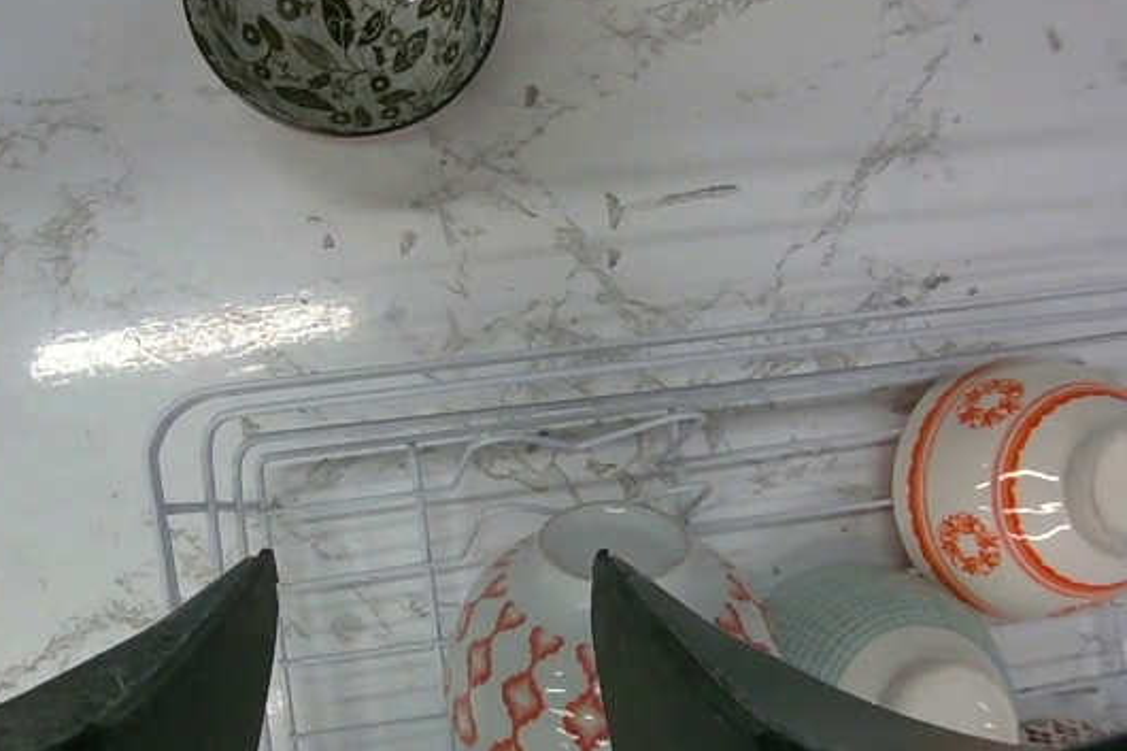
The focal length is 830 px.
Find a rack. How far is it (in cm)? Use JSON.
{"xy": [383, 479], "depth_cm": 35.3}
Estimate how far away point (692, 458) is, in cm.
36.4
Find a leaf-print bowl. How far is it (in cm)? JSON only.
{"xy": [341, 43], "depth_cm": 34.8}
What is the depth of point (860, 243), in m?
0.374
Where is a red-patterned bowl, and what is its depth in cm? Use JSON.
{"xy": [1011, 462], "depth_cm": 31.1}
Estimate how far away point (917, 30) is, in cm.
37.9
